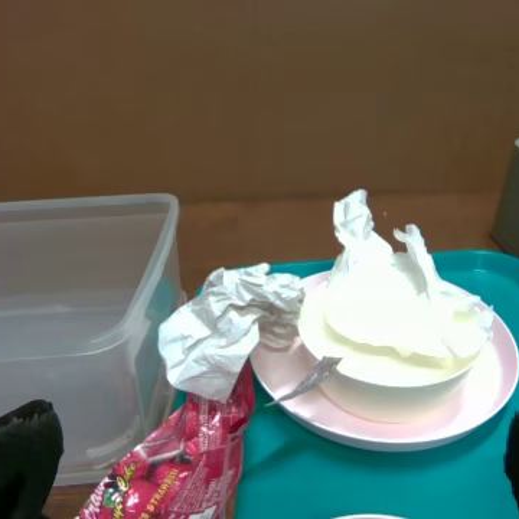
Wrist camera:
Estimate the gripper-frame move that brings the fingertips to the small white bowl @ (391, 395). 5.9 centimeters to the right, 11.1 centimeters down, 13.2 centimeters forward
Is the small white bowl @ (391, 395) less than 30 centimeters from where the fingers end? yes
